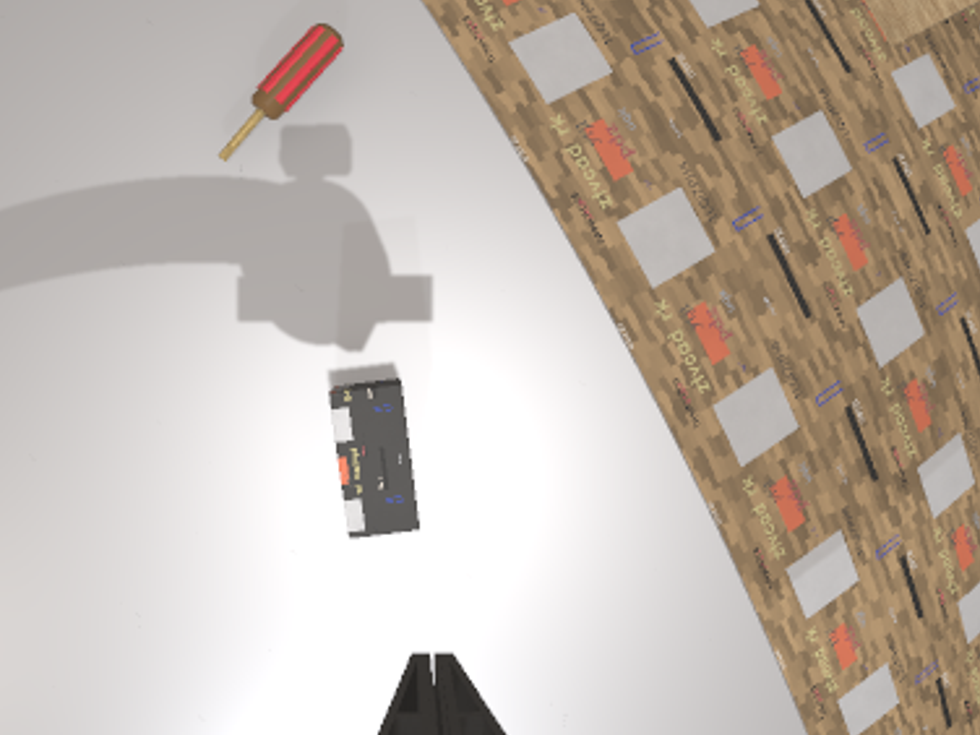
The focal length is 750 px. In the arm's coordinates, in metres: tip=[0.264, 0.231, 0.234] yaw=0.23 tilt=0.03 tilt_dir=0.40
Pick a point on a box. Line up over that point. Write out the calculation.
Box: pixel (374, 457)
Going straight down, the gripper lands at: (397, 454)
Gap right in the picture: about -0.013 m
Gap up in the picture: about -0.002 m
Picture right, in the arm's axes = (cos(yaw), sin(yaw)) = (cos(0.23), sin(0.23)) = (0.974, 0.228)
Picture up, in the arm's axes = (-sin(yaw), cos(yaw)) = (-0.228, 0.974)
Move = gap right * picture right + gap up * picture up = -0.013 * (0.974, 0.228) + (-0.002) * (-0.228, 0.974) = (-0.012, -0.005) m
Target = tip + move = (0.264, 0.231) + (-0.012, -0.005) = (0.252, 0.226) m
Distance to move = sqrt((-0.012)^2 + (-0.005)^2) = 0.013 m
Lined up before the move (within 0.02 m)? 0.013 < 0.02, so yes
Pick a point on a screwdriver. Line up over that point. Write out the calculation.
Screwdriver: pixel (290, 79)
Going straight down, the gripper lands at: (397, 454)
Gap right in the picture: about -0.071 m
Gap up in the picture: about 0.233 m
Picture right, in the arm's axes = (cos(yaw), sin(yaw)) = (cos(0.23), sin(0.23)) = (0.974, 0.228)
Picture up, in the arm's axes = (-sin(yaw), cos(yaw)) = (-0.228, 0.974)
Move = gap right * picture right + gap up * picture up = -0.071 * (0.974, 0.228) + 0.233 * (-0.228, 0.974) = (-0.122, 0.211) m
Target = tip + move = (0.264, 0.231) + (-0.122, 0.211) = (0.142, 0.442) m
Distance to move = sqrt((-0.122)^2 + 0.211^2) = 0.244 m
Lined up before the move (within 0.02 m)? 0.244 >= 0.02, so no
